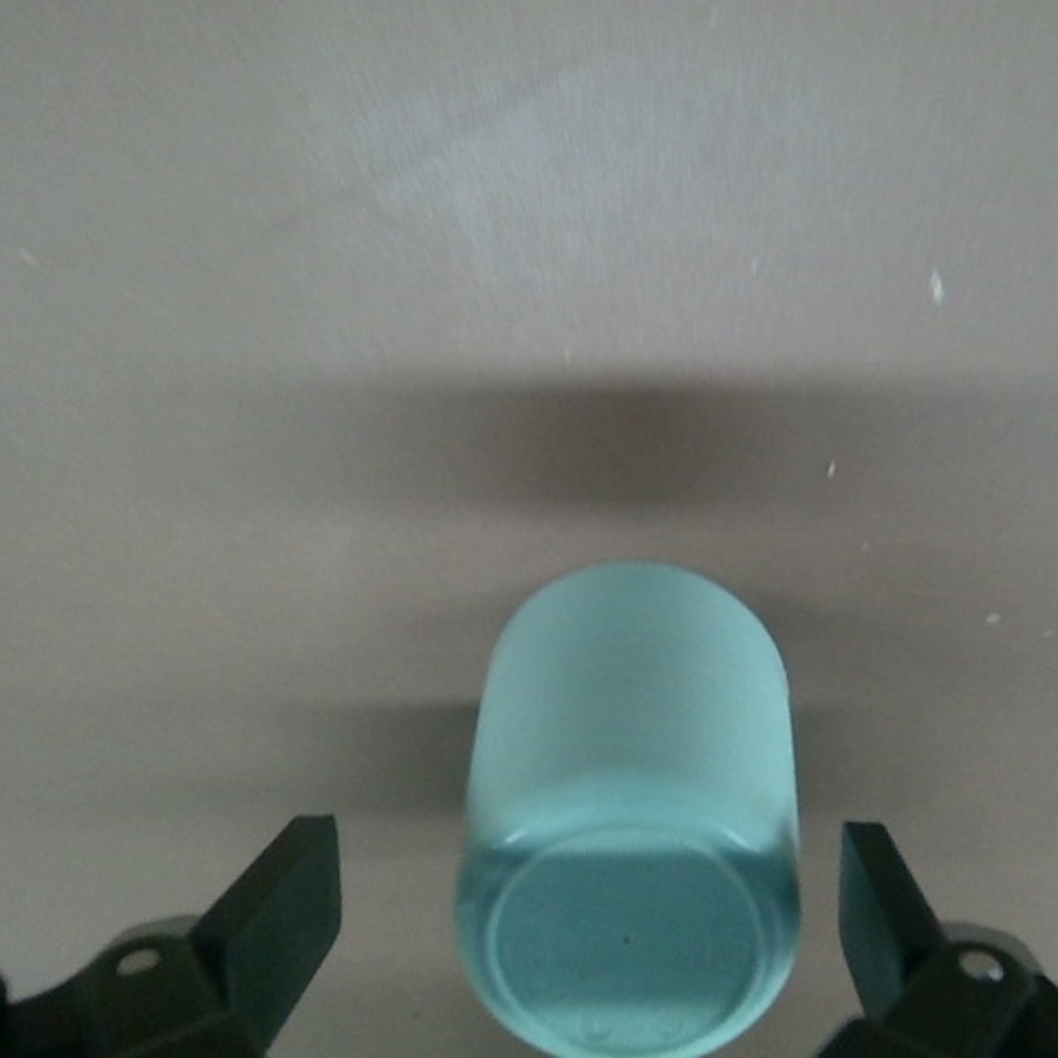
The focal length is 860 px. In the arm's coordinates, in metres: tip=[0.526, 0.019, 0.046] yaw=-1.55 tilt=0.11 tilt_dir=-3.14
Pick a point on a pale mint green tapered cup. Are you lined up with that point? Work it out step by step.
Pale mint green tapered cup: at (629, 880)
Going straight down, the gripper lands at: (599, 842)
Offset right in the image: about 0.007 m
Offset up in the image: about 0.017 m, ignoring height (the point only appears below the landing spot because of the viewpoint)
Image right, in the arm's axes = (cos(yaw), sin(yaw)) = (cos(-1.55), sin(-1.55)) = (0.021, -1.000)
Image up, in the arm's axes = (-sin(yaw), cos(yaw)) = (1.000, 0.021)
Move = offset right * image right + offset up * image up = 0.007 * (0.021, -1.000) + 0.017 * (1.000, 0.021) = (0.017, -0.007) m
Target = tip + move = (0.526, 0.019) + (0.017, -0.007) = (0.543, 0.012) m
Distance to move = sqrt(0.017^2 + (-0.007)^2) = 0.018 m
Lined up (within 0.02 m)? 0.018 < 0.02, so yes
